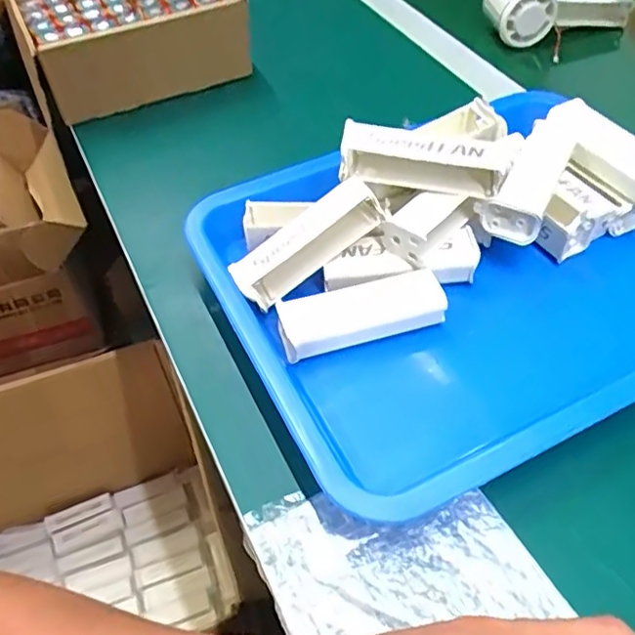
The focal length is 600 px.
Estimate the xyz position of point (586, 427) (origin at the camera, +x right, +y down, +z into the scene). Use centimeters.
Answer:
(13.6, 5.6, 30.5)

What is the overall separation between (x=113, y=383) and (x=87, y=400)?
5.0 cm

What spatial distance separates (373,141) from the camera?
0.374m

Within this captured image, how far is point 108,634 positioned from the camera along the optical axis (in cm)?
26.2

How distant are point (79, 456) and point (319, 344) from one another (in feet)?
2.438

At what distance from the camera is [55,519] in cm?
96.5

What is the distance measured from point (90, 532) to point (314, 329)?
0.775 m

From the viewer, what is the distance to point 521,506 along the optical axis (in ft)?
1.025

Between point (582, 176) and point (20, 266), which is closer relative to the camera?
point (582, 176)

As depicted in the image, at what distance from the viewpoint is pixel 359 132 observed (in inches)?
14.82

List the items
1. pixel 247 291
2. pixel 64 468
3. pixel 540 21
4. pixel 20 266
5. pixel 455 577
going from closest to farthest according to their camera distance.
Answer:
pixel 455 577
pixel 247 291
pixel 540 21
pixel 20 266
pixel 64 468

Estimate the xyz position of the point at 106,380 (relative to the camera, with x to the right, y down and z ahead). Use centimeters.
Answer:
(-30.0, 9.0, 86.0)

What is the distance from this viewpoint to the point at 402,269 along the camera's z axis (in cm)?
38.7

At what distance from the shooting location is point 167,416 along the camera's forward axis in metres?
0.948

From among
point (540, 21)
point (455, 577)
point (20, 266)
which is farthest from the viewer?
point (20, 266)

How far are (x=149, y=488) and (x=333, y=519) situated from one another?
79.1 centimetres

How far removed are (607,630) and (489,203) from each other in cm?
24.9

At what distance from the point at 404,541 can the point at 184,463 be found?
2.566ft

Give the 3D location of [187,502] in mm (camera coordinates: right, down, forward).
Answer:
(-214, 304, 990)

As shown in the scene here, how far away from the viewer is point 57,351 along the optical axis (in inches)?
33.78

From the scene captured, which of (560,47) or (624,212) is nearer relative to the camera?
(624,212)

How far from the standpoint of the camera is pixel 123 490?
101.6 cm

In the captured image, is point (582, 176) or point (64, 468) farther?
point (64, 468)
